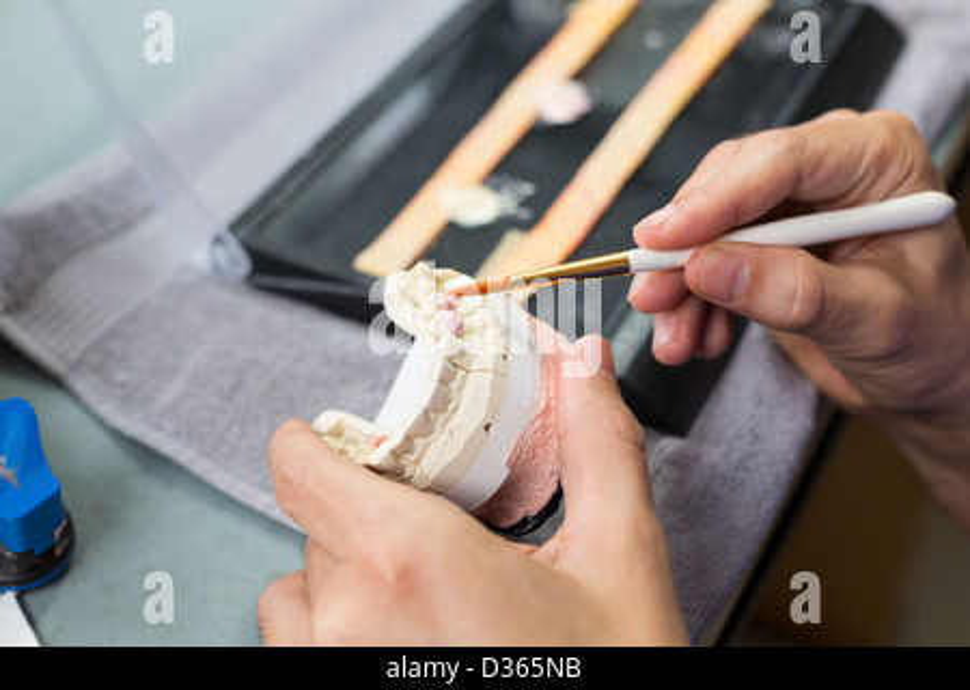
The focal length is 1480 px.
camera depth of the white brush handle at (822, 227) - 367 millimeters
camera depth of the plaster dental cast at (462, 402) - 341 millimeters
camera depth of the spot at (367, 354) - 429 millimeters
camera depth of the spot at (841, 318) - 382 millimeters
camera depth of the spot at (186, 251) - 465 millimeters
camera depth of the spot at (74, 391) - 425 millimeters
